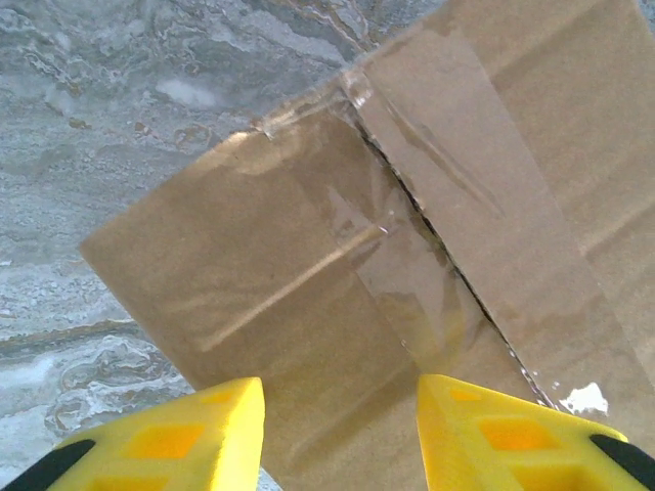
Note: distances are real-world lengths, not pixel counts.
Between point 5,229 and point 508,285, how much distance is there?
0.881 feet

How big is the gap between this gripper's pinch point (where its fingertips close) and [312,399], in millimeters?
8

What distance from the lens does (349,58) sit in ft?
0.80

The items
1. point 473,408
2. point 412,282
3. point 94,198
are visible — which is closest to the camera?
point 473,408

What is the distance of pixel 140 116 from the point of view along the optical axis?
0.762ft

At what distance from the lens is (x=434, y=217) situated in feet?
0.31

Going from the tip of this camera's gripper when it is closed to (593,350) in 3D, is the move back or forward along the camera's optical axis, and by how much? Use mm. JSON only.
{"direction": "forward", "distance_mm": 21}

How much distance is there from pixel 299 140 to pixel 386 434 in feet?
0.25

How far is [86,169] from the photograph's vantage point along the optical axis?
232mm

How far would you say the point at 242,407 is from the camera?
0.245 ft

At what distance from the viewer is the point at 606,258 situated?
0.11 metres

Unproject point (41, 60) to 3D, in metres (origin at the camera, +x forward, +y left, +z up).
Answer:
(0.222, 0.163, 0.104)

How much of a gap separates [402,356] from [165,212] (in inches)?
2.52

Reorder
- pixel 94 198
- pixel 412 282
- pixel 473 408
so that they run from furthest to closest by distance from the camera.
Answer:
1. pixel 94 198
2. pixel 412 282
3. pixel 473 408

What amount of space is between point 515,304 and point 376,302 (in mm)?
40

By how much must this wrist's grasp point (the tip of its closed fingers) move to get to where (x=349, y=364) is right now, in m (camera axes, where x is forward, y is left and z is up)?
(0.004, -0.003, 0.006)

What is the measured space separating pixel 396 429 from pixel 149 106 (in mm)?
220

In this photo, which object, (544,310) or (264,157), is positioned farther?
(544,310)

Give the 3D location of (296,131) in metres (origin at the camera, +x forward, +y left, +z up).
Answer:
(0.086, 0.008, 0.024)

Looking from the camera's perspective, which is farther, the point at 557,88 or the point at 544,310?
the point at 544,310

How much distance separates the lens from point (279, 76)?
0.785 ft

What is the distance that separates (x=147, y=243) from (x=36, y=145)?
0.667ft

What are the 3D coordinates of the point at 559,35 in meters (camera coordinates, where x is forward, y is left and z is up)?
(0.084, -0.048, 0.045)

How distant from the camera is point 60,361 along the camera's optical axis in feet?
0.80

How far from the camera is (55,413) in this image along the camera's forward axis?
248 millimetres

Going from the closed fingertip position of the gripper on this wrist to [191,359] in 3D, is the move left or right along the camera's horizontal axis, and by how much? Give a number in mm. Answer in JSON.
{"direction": "left", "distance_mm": 33}

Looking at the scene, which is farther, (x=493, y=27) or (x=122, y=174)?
(x=122, y=174)
